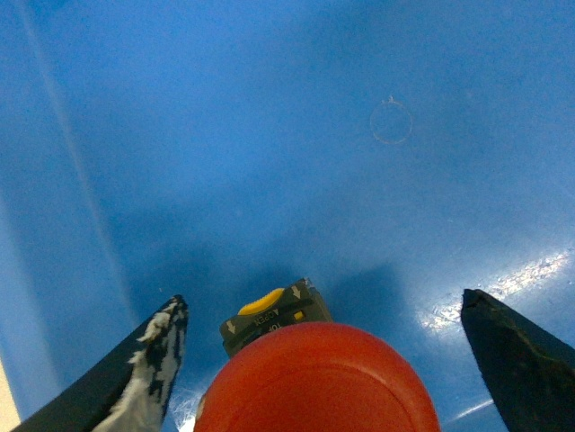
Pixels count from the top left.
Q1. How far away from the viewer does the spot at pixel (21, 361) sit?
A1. 97 mm.

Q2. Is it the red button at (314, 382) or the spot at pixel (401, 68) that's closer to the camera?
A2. The red button at (314, 382).

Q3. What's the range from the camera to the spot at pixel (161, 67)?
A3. 133 mm.

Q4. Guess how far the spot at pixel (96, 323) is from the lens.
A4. 115 mm.

